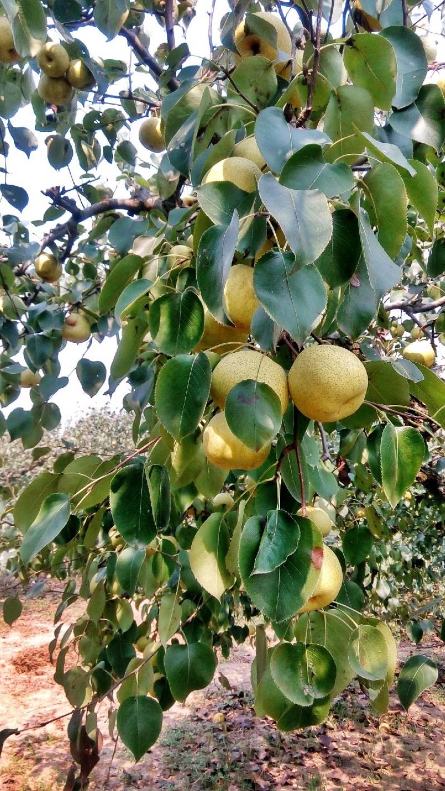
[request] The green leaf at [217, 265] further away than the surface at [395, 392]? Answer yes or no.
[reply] no
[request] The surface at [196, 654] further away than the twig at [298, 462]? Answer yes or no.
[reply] yes
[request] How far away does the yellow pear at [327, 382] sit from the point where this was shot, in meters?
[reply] 0.798 meters
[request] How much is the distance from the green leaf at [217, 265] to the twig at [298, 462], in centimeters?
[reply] 23.3 centimeters
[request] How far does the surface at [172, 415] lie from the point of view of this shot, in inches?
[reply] 31.4 inches
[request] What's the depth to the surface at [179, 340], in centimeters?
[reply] 83.7 centimeters
